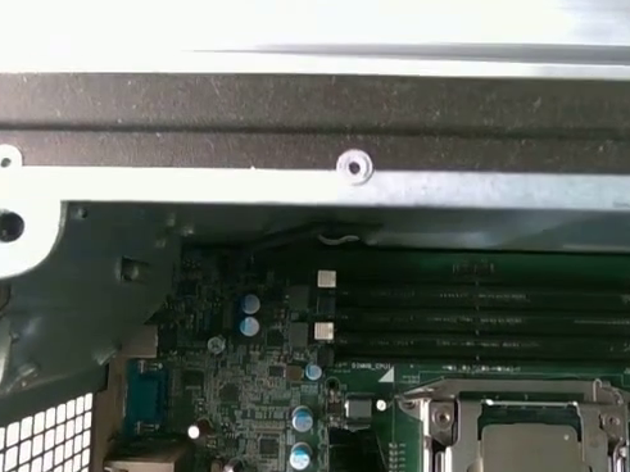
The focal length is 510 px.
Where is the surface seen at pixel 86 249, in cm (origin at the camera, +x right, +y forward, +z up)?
(-4.9, 10.9, -0.3)

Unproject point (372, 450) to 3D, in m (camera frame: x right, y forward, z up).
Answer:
(0.015, 0.129, -0.055)

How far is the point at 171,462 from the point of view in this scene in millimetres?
182

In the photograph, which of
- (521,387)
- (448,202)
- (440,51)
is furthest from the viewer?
(440,51)

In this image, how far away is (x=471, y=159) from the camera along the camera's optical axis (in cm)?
7.1

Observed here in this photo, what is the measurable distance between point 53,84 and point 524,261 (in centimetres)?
19.6

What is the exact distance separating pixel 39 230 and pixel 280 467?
16.8 centimetres

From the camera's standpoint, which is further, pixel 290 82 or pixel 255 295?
pixel 255 295

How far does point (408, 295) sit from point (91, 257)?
137 mm

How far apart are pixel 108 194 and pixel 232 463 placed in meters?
0.16

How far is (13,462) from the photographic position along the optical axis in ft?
0.43

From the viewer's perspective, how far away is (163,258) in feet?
0.54

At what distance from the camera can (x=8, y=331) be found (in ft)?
0.28

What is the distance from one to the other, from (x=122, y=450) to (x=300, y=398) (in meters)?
0.07

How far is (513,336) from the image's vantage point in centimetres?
21.1

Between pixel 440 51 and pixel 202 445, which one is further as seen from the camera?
pixel 440 51

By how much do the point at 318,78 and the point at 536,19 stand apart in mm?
233

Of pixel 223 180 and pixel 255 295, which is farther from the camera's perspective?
pixel 255 295

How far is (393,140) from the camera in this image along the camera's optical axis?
0.236ft

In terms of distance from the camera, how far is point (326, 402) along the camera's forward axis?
0.21 metres

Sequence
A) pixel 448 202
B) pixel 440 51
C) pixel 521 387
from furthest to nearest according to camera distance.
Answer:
pixel 440 51, pixel 521 387, pixel 448 202

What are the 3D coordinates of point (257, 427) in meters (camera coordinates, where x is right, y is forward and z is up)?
(-0.024, 0.210, -0.080)

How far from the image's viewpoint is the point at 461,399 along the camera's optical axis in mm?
205
